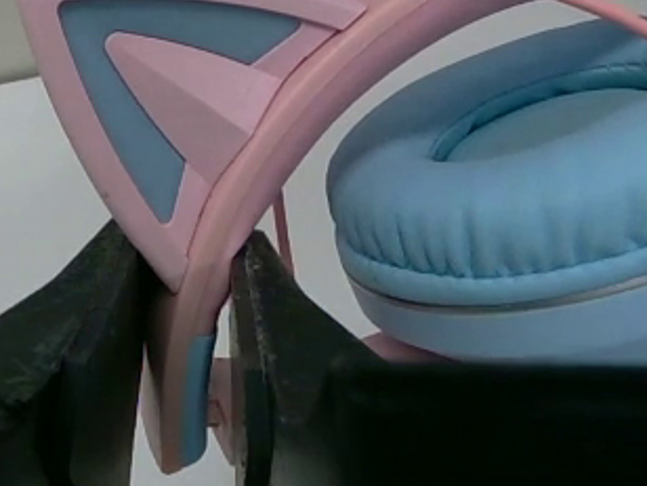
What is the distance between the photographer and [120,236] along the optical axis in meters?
0.13

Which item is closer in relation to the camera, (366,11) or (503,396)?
(503,396)

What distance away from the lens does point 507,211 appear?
5.00 inches

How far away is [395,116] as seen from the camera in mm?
151

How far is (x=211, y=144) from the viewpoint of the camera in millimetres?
122

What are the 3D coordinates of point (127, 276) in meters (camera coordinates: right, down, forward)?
(-0.027, 0.005, 0.113)

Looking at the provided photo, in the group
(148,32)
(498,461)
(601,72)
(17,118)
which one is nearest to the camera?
(498,461)

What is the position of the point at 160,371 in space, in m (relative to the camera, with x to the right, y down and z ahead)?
(-0.022, 0.017, 0.111)

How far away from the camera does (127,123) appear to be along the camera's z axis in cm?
11.6

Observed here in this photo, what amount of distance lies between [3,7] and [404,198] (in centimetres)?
60.6

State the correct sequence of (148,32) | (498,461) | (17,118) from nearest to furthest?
(498,461)
(148,32)
(17,118)

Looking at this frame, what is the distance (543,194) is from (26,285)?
1.895 feet

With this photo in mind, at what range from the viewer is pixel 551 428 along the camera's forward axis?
35mm

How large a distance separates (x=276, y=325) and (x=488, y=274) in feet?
0.15

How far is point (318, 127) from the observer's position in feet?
0.41

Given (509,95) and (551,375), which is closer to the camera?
(551,375)

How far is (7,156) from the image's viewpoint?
68.6cm

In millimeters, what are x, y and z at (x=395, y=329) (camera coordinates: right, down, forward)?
(12, 14, 143)

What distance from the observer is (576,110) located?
0.14 m

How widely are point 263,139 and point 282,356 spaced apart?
0.148ft

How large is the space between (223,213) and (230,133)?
12 mm

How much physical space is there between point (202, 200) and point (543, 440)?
0.10m
